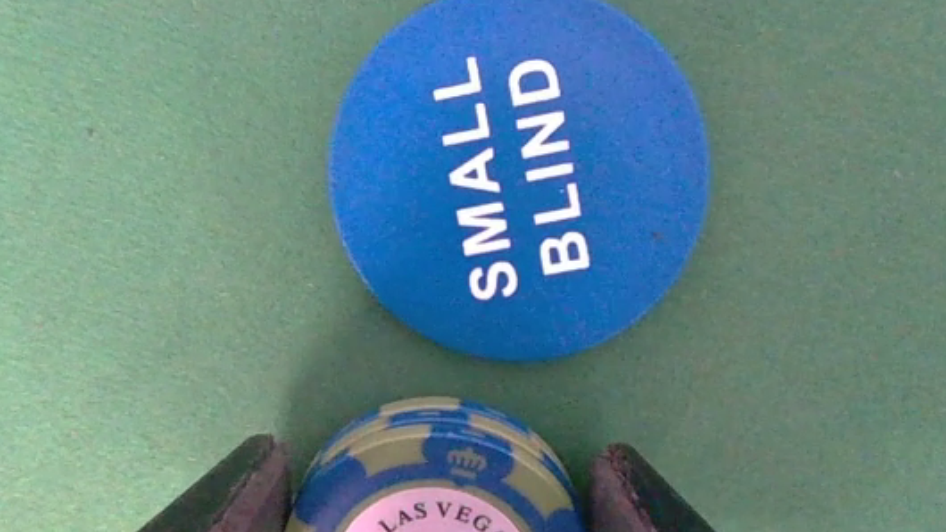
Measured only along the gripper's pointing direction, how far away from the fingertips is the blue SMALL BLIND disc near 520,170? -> The blue SMALL BLIND disc near 520,170 is 0.012 m ahead.
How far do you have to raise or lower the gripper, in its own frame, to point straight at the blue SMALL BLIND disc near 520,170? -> The TCP, moving up or down in the tool frame to center on the blue SMALL BLIND disc near 520,170, needs to go 0.040 m up.
